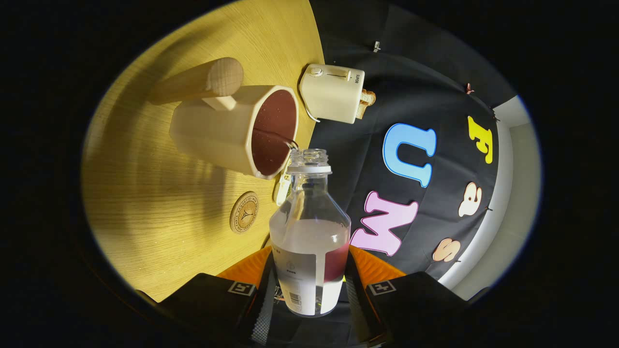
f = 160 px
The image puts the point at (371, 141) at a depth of 69.2cm.
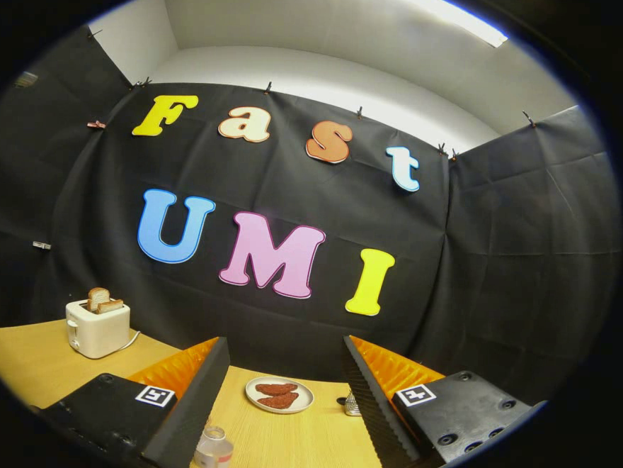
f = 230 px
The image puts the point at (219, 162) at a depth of 85.2cm.
